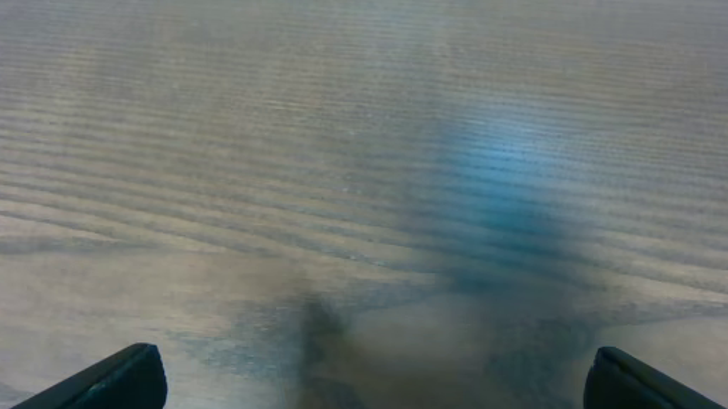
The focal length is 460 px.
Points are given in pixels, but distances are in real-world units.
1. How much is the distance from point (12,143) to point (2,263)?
Around 2.5 in.
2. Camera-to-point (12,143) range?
Around 8.8 in.
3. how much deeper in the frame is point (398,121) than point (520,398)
Around 2.2 in.
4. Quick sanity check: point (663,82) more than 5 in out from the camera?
Yes.
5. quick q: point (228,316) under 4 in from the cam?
No.
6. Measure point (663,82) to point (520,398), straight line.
Around 6.7 in.
